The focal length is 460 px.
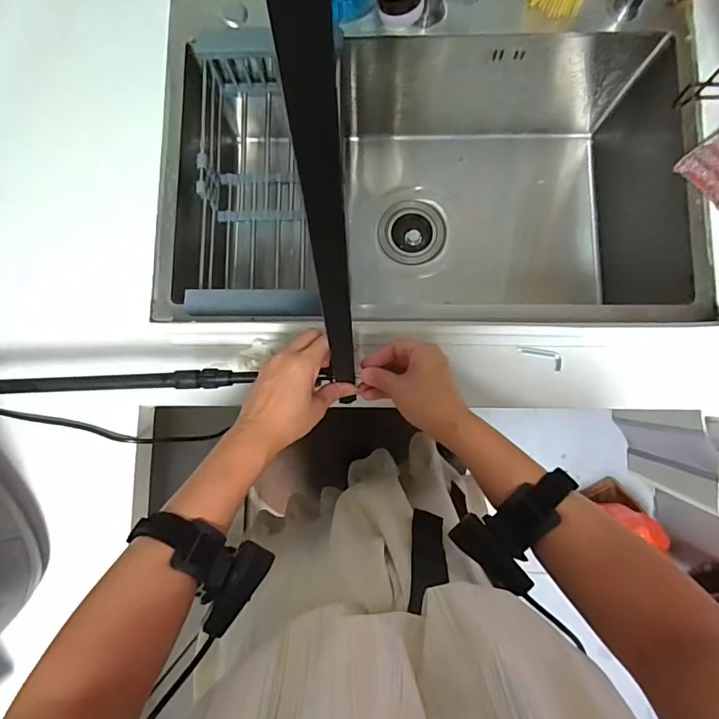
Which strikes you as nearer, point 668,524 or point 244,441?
point 244,441

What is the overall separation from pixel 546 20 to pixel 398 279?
0.396 m

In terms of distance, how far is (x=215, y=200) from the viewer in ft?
2.102

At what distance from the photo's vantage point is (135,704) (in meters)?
0.264

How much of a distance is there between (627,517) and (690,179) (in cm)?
77.0

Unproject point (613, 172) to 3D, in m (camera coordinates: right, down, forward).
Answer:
(0.396, -0.292, 0.735)

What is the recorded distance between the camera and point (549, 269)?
2.520 ft

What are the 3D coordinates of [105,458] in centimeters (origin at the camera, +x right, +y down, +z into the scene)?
(-46.8, 18.4, 83.6)

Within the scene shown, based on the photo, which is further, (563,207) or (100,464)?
(100,464)

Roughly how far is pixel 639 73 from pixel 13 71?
850mm

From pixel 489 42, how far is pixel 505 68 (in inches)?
1.64

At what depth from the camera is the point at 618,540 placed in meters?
0.324

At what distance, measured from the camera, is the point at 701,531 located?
105.4cm

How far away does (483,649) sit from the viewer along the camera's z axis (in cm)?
23.5

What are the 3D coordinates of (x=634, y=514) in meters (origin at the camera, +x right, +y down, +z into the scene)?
(0.623, 0.353, 1.043)

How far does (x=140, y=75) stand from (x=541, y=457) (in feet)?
3.942

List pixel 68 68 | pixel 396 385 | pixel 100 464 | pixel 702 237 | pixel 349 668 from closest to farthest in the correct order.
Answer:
pixel 349 668, pixel 396 385, pixel 702 237, pixel 68 68, pixel 100 464

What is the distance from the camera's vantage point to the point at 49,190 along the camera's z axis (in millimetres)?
649

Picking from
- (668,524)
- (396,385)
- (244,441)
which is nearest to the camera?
(244,441)

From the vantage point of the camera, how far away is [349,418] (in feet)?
4.186

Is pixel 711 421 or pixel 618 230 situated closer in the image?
pixel 618 230

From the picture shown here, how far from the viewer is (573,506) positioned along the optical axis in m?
0.361

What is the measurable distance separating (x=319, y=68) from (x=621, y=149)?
0.464 metres
